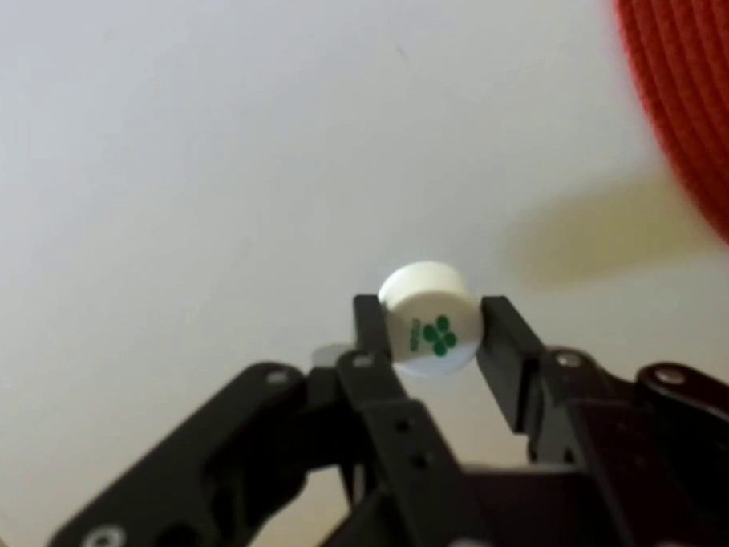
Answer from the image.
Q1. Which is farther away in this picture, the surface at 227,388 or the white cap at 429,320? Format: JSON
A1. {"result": "white cap at 429,320"}

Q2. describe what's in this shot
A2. A black two-fingered gripper is holding a small white round-topped object with a green clover-like logo over a pale surface, with part of a red ridged mat at the upper right.

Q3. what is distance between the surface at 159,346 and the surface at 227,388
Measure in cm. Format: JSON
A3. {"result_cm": 9.7}

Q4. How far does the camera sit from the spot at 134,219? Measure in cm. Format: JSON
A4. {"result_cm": 18.1}

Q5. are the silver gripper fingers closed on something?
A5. Yes, but the fingers are black.

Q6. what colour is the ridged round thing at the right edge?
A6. It's red.

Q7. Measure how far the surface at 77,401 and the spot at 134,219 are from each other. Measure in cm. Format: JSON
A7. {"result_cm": 7.9}

